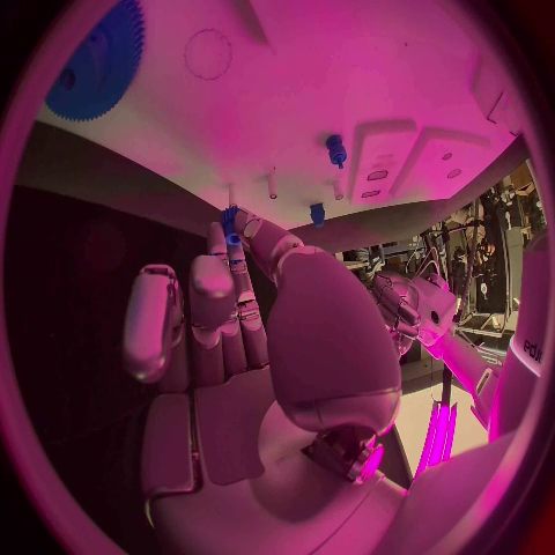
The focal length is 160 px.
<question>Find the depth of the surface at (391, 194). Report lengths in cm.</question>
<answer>Somewhere near 17.2 centimetres.</answer>
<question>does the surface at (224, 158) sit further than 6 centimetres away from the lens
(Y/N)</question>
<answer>Y</answer>
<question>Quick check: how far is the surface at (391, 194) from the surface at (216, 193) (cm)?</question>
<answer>roughly 23.0 centimetres</answer>
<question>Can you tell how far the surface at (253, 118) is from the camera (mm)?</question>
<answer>Close to 81 millimetres.</answer>
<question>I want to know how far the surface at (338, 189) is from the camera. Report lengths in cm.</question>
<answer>The surface at (338, 189) sits about 15.5 centimetres away.</answer>
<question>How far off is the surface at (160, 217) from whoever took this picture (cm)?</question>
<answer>Its depth is about 16.9 centimetres.</answer>
